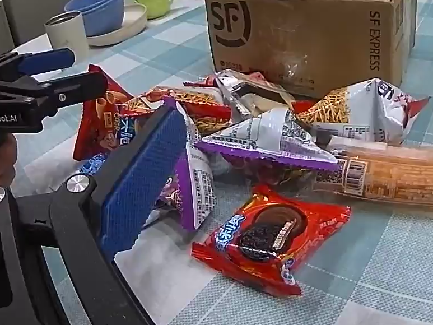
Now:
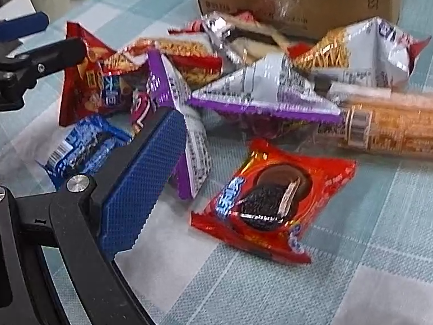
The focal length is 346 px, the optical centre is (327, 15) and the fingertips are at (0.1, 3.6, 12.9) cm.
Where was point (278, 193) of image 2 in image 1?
[275, 230]
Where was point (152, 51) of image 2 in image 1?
[168, 98]
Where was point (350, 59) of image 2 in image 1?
[350, 115]
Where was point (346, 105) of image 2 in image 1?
[343, 155]
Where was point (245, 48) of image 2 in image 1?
[254, 102]
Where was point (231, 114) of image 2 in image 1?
[237, 158]
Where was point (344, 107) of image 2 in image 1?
[341, 158]
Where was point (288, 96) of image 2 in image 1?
[290, 145]
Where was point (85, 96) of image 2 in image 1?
[101, 134]
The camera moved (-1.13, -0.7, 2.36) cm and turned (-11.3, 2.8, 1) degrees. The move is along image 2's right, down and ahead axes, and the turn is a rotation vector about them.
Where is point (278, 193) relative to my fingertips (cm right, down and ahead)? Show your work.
In image 1: (275, 230)
Lens distortion: too large to triangulate
Depth by eye ≈ 17.8 cm
Right of the camera ≈ -2.8 cm
Down from the camera ≈ 10.2 cm
Offset = (right, down, depth) - fingertips = (-2.8, 10.2, 17.8) - (0.1, 3.6, 12.9) = (-2.9, 6.6, 4.9) cm
Is that point where the fingertips would close? no
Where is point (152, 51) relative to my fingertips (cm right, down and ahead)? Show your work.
In image 1: (168, 98)
Lens distortion: too large to triangulate
Depth by eye ≈ 22.7 cm
Right of the camera ≈ -12.7 cm
Down from the camera ≈ 2.6 cm
Offset = (right, down, depth) - fingertips = (-12.7, 2.6, 22.7) - (0.1, 3.6, 12.9) = (-12.8, -1.0, 9.8) cm
Is that point where the fingertips would close? no
